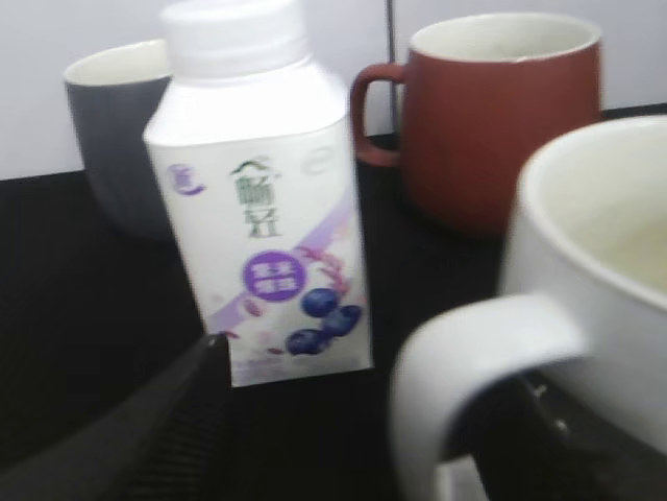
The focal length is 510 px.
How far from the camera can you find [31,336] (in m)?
0.206

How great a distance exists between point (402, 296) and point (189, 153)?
0.106 m

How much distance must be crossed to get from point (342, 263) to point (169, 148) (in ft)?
0.189

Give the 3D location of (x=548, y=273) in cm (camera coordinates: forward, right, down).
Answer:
(9.8, 4.1, 0.8)

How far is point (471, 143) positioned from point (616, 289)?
13.2 centimetres

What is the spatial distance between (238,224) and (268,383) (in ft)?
0.202

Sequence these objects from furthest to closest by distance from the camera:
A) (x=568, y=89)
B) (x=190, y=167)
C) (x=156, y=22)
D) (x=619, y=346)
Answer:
(x=156, y=22)
(x=568, y=89)
(x=190, y=167)
(x=619, y=346)

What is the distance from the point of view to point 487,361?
9.0 centimetres

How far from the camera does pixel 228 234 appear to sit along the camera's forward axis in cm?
14.3

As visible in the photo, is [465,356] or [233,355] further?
[233,355]

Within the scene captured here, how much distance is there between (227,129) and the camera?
13.0cm

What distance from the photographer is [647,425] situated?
0.087 m

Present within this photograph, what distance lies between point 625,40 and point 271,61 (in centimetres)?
28.6

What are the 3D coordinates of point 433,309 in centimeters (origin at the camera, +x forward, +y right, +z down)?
(19.5, 3.8, 2.9)

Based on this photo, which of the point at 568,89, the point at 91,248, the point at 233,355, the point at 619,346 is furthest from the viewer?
the point at 91,248

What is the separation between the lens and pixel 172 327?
0.661 feet

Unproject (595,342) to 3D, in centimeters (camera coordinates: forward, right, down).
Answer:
(9.0, 4.6, 1.9)

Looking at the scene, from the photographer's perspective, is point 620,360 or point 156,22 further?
point 156,22

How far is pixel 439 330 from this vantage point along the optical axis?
9.7 cm

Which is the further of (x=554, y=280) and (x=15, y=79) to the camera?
(x=15, y=79)

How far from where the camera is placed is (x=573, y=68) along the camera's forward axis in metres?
0.197

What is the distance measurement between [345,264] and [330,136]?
4.0 cm

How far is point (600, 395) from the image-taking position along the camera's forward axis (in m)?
0.092
